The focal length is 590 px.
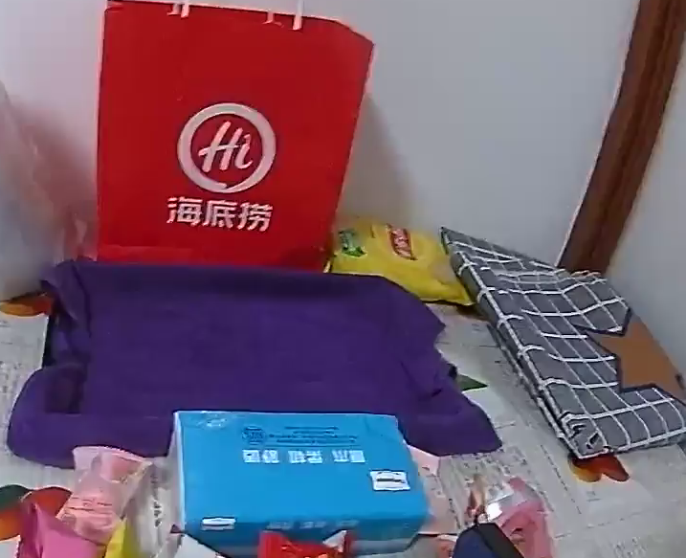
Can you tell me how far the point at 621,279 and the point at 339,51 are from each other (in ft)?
1.86

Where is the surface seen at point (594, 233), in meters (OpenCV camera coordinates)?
(0.384, -0.078, 0.834)

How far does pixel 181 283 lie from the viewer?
0.55 m

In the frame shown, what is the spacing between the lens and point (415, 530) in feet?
1.16

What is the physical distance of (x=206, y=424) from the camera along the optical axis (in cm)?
35.0

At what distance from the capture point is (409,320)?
1.911ft

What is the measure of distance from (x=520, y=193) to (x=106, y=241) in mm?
557

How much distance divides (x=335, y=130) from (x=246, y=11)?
0.512 feet

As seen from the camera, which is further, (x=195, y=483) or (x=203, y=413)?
(x=203, y=413)

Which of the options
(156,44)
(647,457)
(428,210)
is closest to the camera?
(156,44)

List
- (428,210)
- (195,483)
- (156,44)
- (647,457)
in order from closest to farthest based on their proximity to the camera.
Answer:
(195,483)
(156,44)
(647,457)
(428,210)

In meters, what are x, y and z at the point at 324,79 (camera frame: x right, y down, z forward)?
(-0.010, -0.172, 0.492)

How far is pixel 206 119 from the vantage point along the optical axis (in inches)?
19.11

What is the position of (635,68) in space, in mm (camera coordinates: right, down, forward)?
(426, -302, 724)

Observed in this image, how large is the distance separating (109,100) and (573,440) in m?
0.50

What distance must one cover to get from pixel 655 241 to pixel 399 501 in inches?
24.13

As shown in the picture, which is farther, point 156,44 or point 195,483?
point 156,44

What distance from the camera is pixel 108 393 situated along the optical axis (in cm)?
42.1

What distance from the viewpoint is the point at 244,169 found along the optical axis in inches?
20.47

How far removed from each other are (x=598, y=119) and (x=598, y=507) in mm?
552

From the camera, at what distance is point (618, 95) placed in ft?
2.50

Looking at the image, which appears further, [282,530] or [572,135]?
[572,135]

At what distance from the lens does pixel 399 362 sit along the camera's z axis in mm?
544
